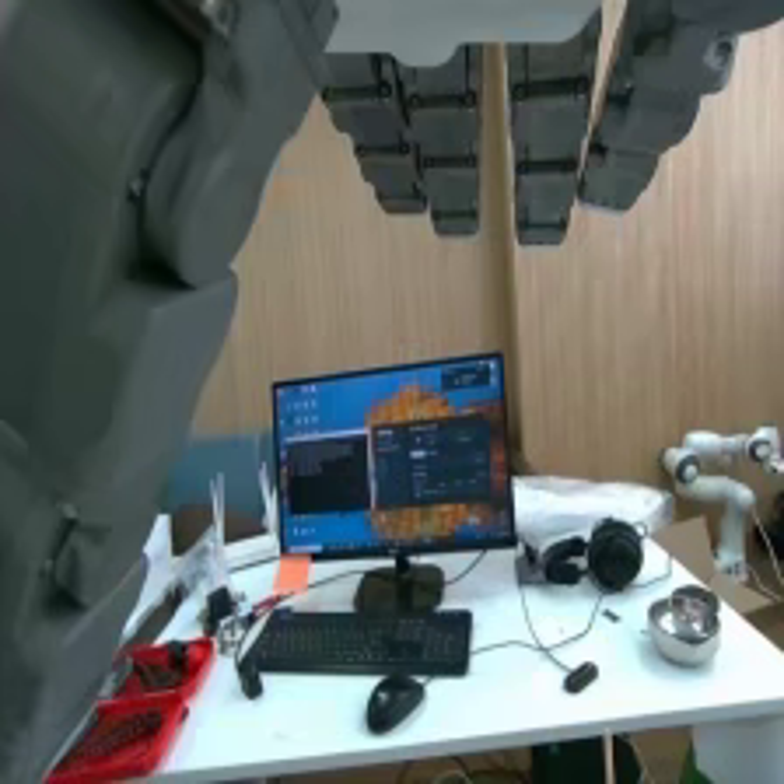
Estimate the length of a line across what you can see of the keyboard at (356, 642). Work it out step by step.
True span ≈ 43.3 cm
Edges: (257, 641), (470, 645)
Span in pixels = sqrt((470 - 257)^2 + (645 - 641)^2) = 213 px
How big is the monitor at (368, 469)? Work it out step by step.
True span ≈ 53.7 cm
Edges: (276, 476), (510, 460)
Span in pixels = sqrt((510 - 276)^2 + (476 - 460)^2) = 235 px
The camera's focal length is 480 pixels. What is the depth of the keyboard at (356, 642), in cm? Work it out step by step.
Depth = focal length * true span / span in pixels = 480 * 43.3 / 213 = 97.6 cm
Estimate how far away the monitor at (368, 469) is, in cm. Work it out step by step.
Depth = focal length * true span / span in pixels = 480 * 53.7 / 235 = 109.7 cm
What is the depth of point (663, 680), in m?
0.755
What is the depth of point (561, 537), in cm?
111.9
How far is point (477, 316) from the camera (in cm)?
274.0
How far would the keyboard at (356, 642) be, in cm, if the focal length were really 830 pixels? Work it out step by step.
Depth = focal length * true span / span in pixels = 830 * 43.3 / 213 = 168.7 cm
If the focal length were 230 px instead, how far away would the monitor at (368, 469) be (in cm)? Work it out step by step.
Depth = focal length * true span / span in pixels = 230 * 53.7 / 235 = 52.6 cm
